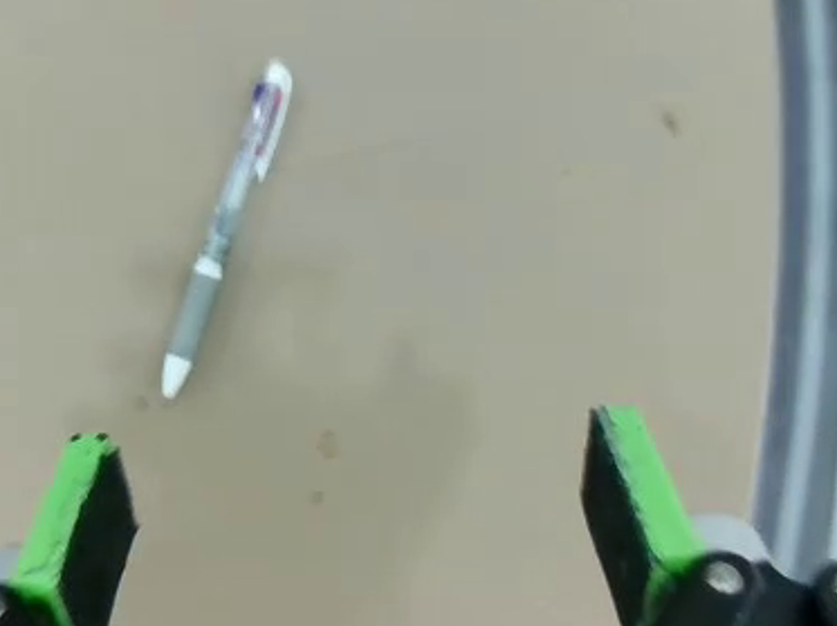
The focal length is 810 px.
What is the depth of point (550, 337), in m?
0.350
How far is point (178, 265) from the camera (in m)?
0.320
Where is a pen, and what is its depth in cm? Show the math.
Position in the image: (274, 90)
Edge pixels: (169, 398), (283, 65)
Size in the image = sqrt((283 - 169)^2 + (398 - 65)^2) = 352 px
Physical size: about 14.4 cm
Distance = focal length * physical size / size in the image = 810 * 14.4 / 352 = 33.1 cm
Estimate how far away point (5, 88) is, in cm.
31.3
